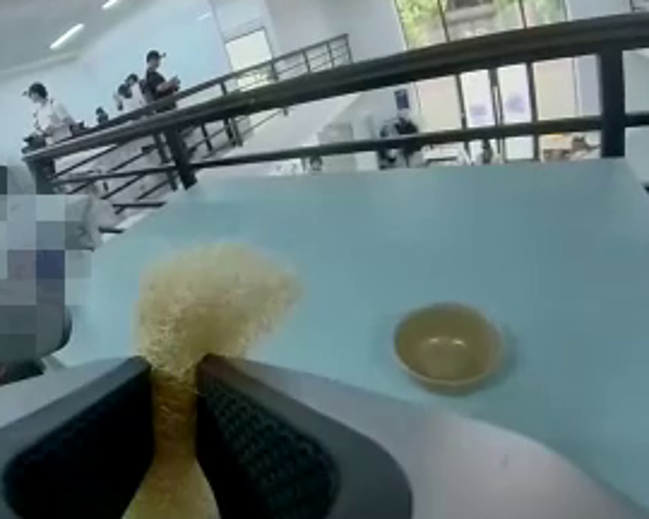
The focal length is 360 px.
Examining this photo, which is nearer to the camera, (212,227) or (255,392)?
(255,392)

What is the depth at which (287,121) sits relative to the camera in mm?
5556

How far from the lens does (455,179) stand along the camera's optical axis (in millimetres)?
858

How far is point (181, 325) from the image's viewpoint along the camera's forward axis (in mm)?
99

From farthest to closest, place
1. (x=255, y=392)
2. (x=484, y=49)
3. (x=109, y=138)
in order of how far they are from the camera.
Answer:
(x=109, y=138) → (x=484, y=49) → (x=255, y=392)

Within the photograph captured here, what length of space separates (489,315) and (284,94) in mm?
850

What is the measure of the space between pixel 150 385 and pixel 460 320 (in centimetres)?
42.0

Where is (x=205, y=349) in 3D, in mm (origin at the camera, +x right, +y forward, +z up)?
(-33, 103, -27)

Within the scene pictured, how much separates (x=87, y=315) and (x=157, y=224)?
41.2cm

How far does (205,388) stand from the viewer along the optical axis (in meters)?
0.102

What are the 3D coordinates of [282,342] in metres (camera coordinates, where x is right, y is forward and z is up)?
(-0.055, 0.528, -0.118)

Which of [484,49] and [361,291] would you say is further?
[484,49]

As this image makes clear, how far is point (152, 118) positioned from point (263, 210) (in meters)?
0.792

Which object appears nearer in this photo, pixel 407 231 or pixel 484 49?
pixel 407 231

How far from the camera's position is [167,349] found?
0.099 meters

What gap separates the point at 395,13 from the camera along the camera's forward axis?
656.0 cm

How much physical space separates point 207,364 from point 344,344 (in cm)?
42.2

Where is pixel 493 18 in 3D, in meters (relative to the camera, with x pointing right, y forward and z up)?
(3.480, 6.080, 4.129)

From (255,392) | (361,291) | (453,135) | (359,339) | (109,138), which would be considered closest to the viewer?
(255,392)

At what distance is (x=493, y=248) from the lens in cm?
62.7

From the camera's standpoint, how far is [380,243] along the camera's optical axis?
0.703 metres

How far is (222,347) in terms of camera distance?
10.5 centimetres

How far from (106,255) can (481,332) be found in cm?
84.7
